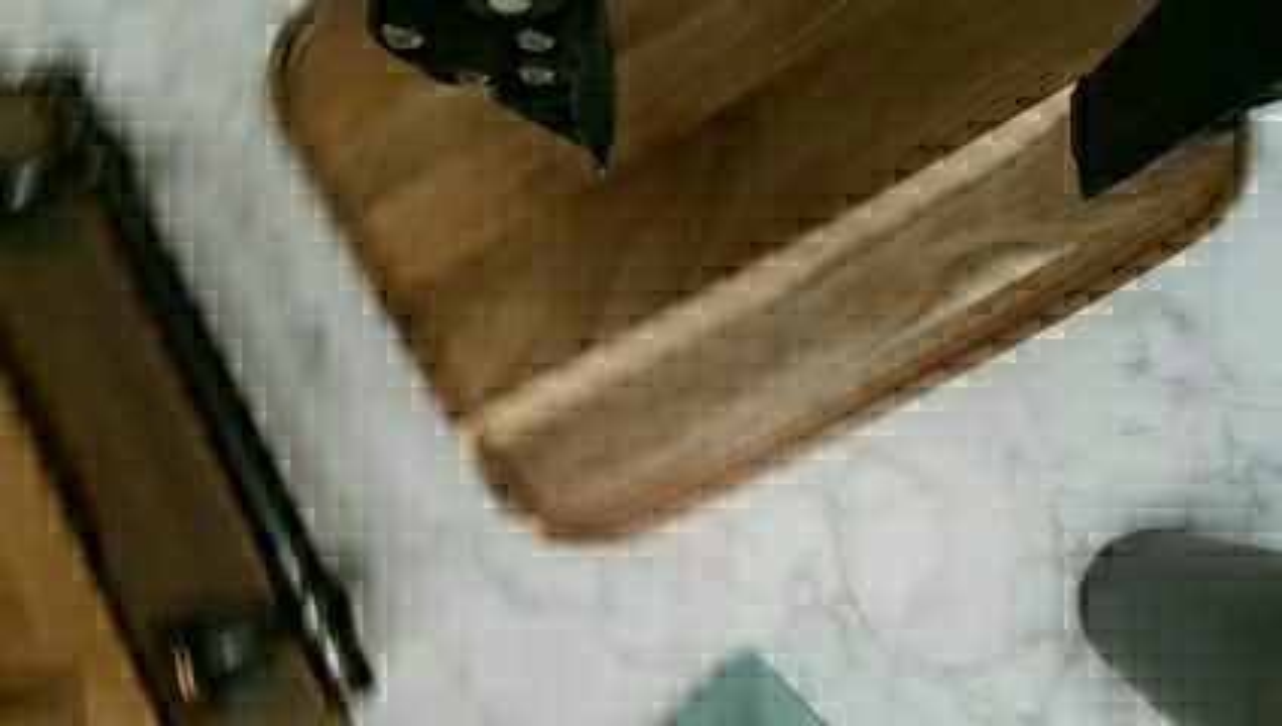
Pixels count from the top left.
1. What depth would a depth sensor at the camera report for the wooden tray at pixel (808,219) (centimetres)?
About 42.9 cm
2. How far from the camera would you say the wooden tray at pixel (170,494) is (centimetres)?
About 39.3 cm
